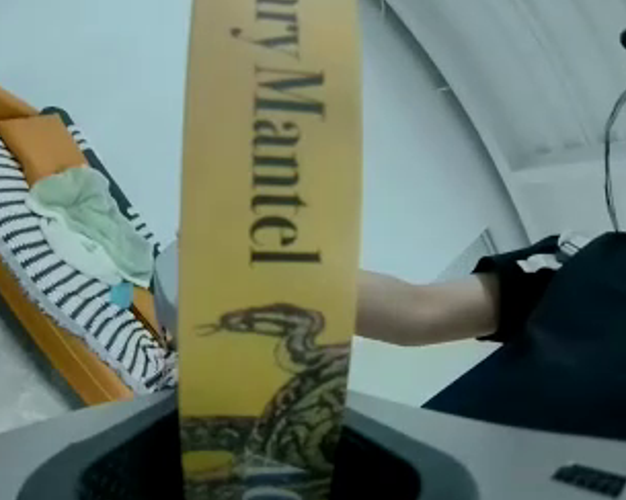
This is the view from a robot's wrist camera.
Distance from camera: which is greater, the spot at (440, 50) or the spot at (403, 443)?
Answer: The spot at (440, 50)
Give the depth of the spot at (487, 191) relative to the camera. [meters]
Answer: 2.088 meters
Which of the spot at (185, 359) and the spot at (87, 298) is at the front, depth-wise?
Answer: The spot at (185, 359)
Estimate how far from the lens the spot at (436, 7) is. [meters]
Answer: 1.651 meters
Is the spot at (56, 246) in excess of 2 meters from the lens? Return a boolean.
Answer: False
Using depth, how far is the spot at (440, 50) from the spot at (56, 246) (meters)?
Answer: 2.346 meters
